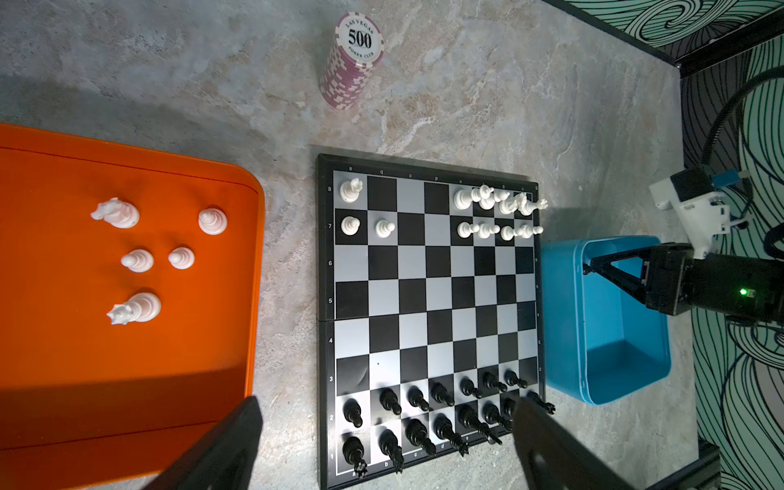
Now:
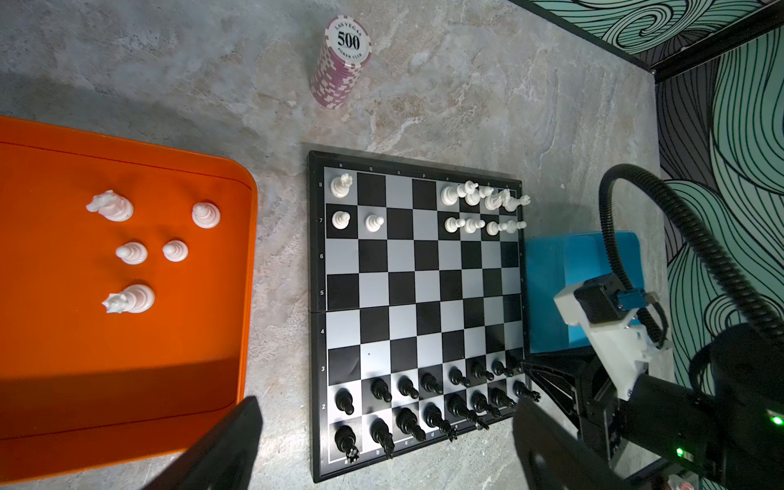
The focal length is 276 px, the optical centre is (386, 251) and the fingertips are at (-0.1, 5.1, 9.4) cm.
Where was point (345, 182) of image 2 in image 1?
[355, 187]
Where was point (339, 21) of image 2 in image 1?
[350, 19]
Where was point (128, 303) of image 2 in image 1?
[133, 314]
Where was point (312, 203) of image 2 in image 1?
[321, 207]
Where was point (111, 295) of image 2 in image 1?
[116, 305]
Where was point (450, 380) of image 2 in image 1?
[461, 391]
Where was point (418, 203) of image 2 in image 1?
[430, 207]
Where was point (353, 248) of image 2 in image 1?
[362, 254]
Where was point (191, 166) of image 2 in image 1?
[197, 171]
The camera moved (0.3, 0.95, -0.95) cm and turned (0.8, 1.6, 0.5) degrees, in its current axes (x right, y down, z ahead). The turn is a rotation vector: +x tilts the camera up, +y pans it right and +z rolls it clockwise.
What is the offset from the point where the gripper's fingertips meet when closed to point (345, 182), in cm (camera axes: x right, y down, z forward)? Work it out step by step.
Same point in image 1: (355, 187)
Lens distortion: small
With the camera's turn undone = (355, 187) rotated by (-0.8, -1.6, -0.5) degrees = (347, 191)
Parallax in y = 191 - 182 = 9 px, too small to triangulate
Depth by eye ≈ 24.3 cm
Right of the camera ≈ -3.6 cm
Down from the camera ≈ -5.7 cm
From the fingertips = (right, down, depth) - fingertips = (-3.6, -5.7, 24.3) - (-0.1, 5.1, 9.4) = (-3.5, -10.8, 14.9) cm
If I closed now, would that point be between the fingertips? no
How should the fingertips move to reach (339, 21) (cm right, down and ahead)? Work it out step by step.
Same point in image 1: (350, 19)
Lens distortion: small
With the camera's turn undone = (350, 19) rotated by (-0.8, -1.6, -0.5) degrees = (341, 25)
Parallax in y = 25 - 21 = 4 px, too small to triangulate
Depth by eye ≈ 22.3 cm
Right of the camera ≈ -3.8 cm
Down from the camera ≈ -17.4 cm
From the fingertips = (right, down, depth) - fingertips = (-3.8, -17.4, 22.3) - (-0.1, 5.1, 9.4) = (-3.7, -22.5, 12.9) cm
If I closed now, would that point be between the fingertips? no
